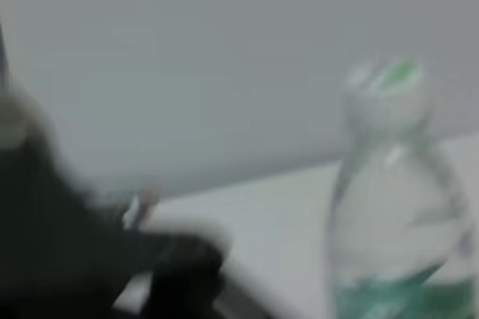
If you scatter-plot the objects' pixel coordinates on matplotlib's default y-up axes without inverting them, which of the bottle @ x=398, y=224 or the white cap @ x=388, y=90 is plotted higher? the bottle
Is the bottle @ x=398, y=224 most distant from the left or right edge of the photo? left
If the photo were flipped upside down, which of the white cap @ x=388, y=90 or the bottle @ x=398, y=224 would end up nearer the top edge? the bottle
